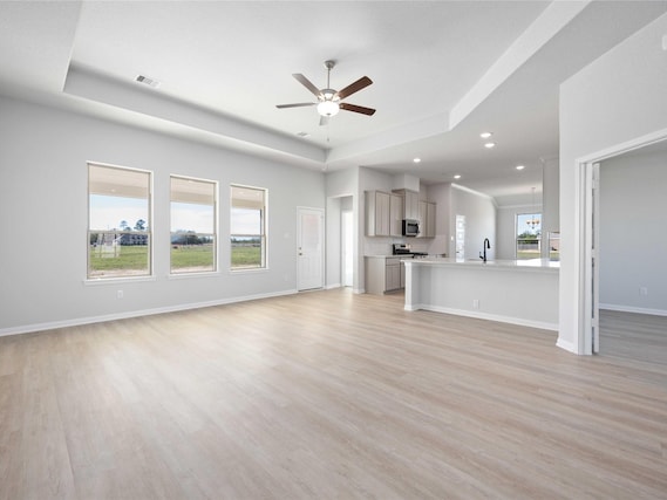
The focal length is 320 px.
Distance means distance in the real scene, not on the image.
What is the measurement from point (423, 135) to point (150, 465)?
5.69 m

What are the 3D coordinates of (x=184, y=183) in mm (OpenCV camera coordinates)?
(-2778, -1247, 5954)

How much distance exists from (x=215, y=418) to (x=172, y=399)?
1.63 ft

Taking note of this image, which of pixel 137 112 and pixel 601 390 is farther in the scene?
pixel 137 112

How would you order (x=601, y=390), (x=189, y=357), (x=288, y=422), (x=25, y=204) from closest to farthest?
1. (x=288, y=422)
2. (x=601, y=390)
3. (x=189, y=357)
4. (x=25, y=204)

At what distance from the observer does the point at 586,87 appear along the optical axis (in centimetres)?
336

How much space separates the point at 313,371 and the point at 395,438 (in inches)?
46.1

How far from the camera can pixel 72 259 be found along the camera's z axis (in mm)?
4605

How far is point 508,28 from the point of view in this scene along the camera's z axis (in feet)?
10.6

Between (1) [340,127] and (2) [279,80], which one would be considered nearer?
(2) [279,80]

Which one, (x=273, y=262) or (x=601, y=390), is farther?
(x=273, y=262)

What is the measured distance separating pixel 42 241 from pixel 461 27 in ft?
19.1

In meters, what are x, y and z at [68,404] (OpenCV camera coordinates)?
(-2.00, 1.17, 2.40)

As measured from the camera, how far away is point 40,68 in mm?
3445

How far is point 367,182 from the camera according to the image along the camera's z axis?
8066mm

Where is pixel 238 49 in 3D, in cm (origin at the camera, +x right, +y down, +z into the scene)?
(-107, -226, 360)

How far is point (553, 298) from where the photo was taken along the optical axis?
4390 millimetres

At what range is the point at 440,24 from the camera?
3.22 m

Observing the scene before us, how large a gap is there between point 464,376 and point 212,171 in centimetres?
553

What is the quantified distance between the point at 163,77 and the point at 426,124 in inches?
162

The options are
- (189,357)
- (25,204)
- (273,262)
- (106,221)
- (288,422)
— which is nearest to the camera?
(288,422)

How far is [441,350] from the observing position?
11.8ft

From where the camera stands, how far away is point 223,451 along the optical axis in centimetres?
186
